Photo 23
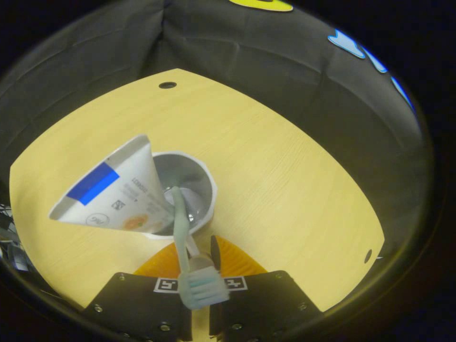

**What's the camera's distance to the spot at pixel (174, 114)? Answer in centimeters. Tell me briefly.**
Estimated at 28.3 cm.

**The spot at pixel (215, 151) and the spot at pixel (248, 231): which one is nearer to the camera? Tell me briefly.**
The spot at pixel (248, 231).

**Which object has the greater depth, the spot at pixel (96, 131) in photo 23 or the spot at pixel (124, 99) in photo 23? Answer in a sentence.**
The spot at pixel (124, 99) in photo 23 sits farther back.

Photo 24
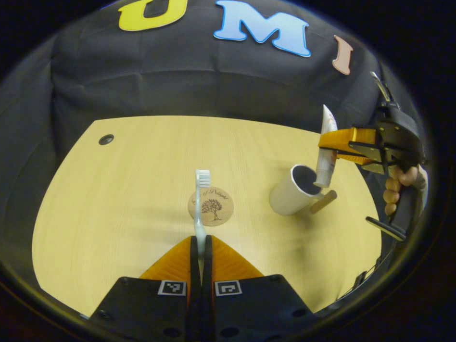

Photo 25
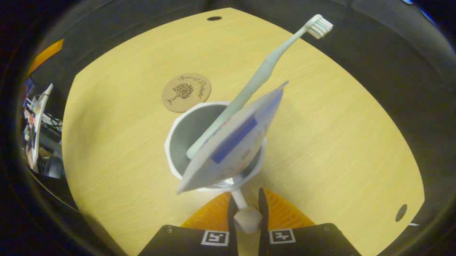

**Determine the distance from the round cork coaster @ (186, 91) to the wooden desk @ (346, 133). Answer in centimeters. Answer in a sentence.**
I get 28.4 cm.

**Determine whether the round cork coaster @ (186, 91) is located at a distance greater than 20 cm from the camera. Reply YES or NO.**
YES

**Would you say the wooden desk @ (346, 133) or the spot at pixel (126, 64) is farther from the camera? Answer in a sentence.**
The spot at pixel (126, 64) is the more distant one.

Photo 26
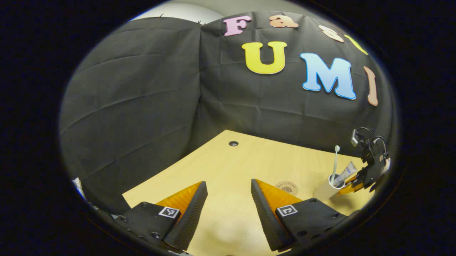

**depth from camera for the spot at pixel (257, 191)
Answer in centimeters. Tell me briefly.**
10.9 cm or so.

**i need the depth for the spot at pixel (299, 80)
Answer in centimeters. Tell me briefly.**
62.9 cm, roughly.

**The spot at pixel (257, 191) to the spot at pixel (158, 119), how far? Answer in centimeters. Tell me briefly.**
Estimated: 97.5 cm.

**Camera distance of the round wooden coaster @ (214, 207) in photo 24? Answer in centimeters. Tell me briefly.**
Approximately 32.4 cm.

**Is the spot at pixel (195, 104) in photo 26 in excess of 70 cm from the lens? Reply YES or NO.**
YES

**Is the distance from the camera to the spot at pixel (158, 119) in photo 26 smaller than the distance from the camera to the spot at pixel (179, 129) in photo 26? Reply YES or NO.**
YES

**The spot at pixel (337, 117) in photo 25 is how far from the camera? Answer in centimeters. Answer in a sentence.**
I'd estimate 21.3 cm.

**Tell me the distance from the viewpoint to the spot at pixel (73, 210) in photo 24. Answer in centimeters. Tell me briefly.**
Depth: 22.9 cm.

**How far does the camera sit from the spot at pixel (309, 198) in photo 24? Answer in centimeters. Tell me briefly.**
Estimated at 26.6 cm.

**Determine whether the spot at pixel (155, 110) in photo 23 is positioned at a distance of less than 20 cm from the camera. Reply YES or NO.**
NO

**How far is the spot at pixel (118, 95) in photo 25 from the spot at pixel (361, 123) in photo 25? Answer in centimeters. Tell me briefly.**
Roughly 49.1 cm.

